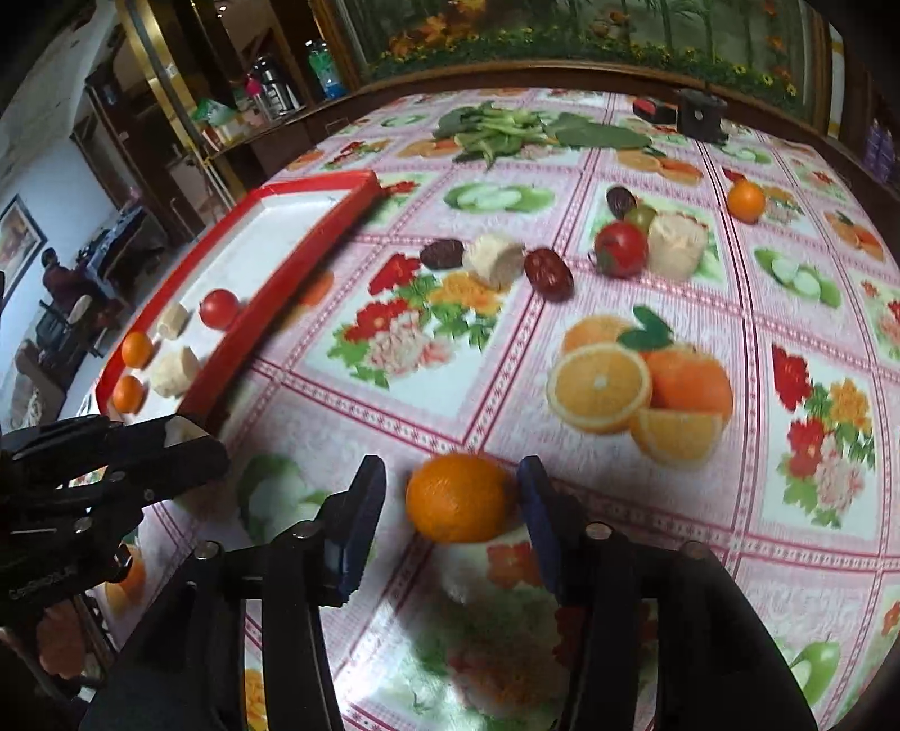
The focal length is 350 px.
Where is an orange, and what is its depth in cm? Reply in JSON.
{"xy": [457, 496], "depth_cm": 9.8}
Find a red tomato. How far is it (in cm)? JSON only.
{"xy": [620, 244], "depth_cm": 14.9}
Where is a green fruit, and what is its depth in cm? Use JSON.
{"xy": [639, 216], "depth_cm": 16.7}
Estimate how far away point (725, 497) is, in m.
0.099
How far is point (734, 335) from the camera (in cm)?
13.3
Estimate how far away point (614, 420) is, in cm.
13.1
